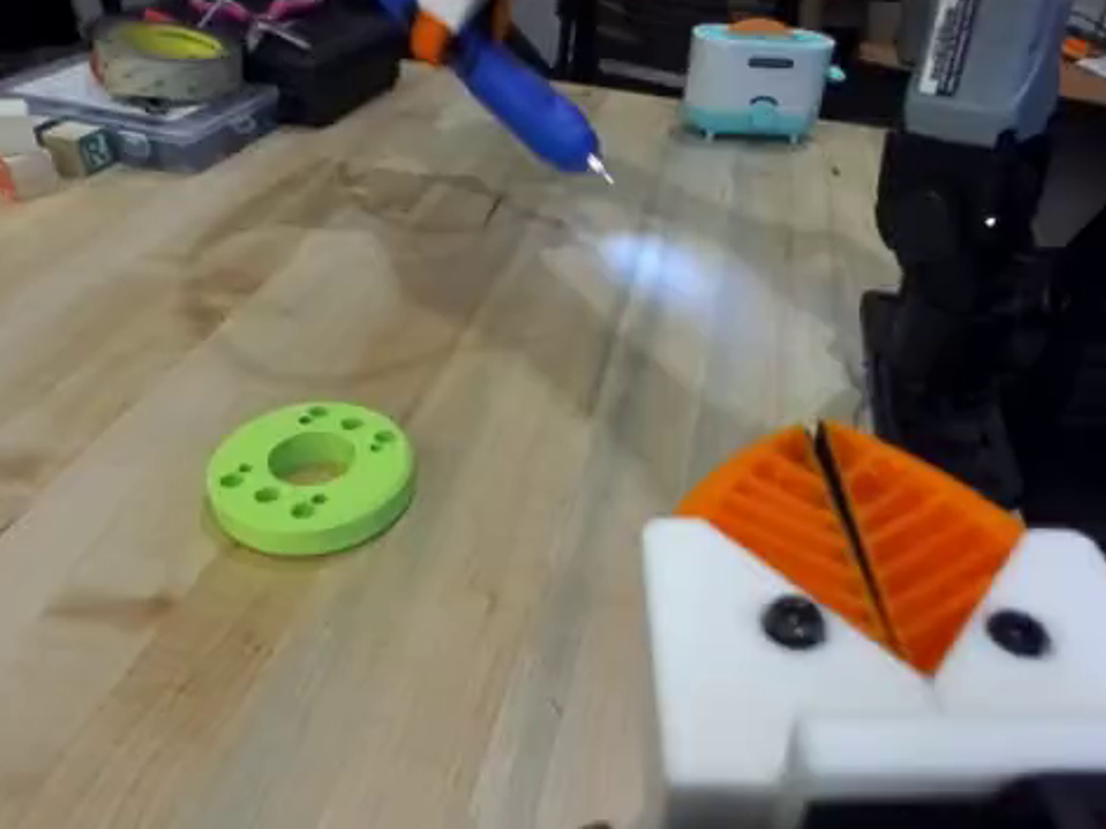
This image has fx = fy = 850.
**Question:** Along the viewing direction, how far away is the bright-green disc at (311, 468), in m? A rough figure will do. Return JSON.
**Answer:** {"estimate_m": 0.40}

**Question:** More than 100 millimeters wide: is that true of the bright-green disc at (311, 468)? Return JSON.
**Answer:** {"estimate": false}

